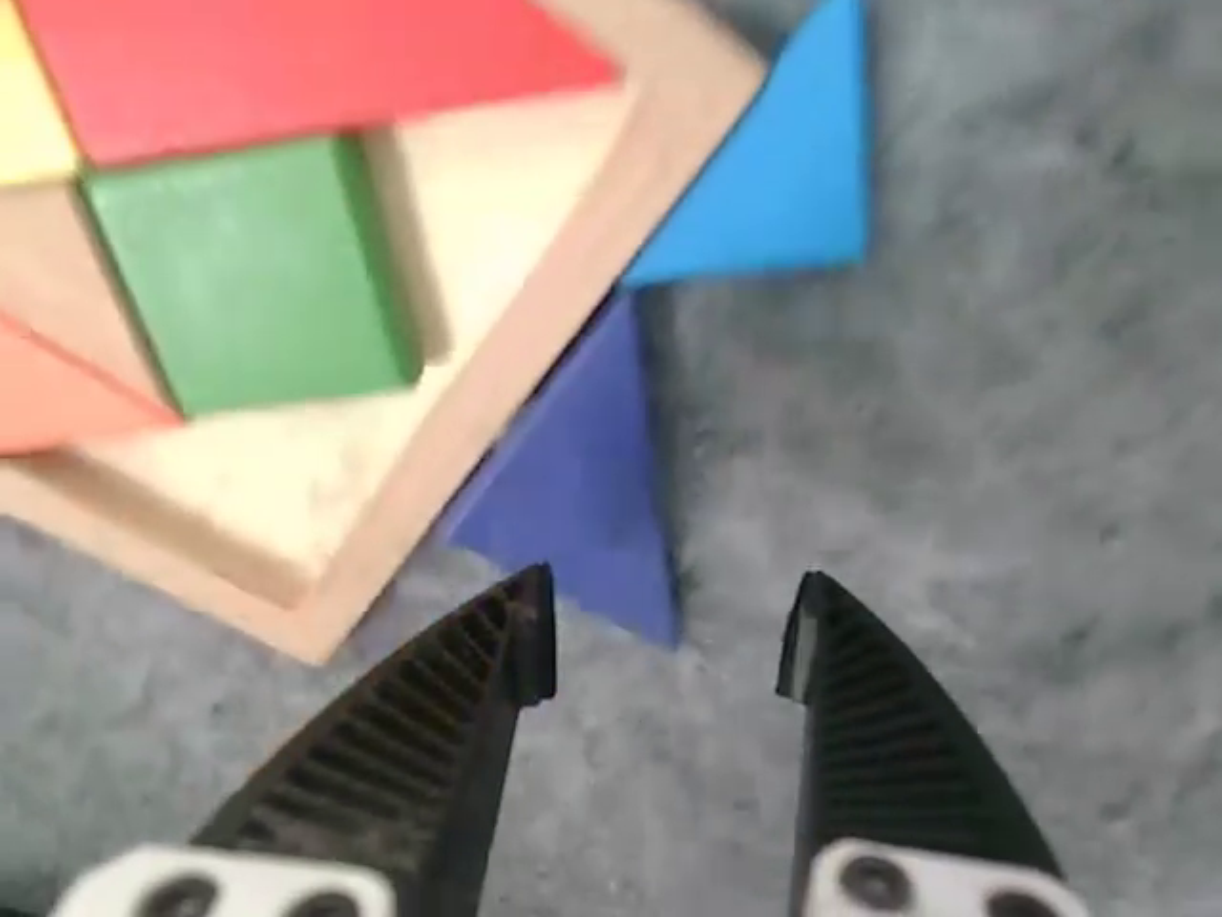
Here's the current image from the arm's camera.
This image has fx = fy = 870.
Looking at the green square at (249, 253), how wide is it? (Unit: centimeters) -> Probably around 3.5cm.
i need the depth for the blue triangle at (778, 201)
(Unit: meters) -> Looks like 0.111m.
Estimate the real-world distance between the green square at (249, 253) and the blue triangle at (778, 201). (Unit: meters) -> About 0.068m, straight-line.
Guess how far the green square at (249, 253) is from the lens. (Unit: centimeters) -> Depth: 11.3cm.
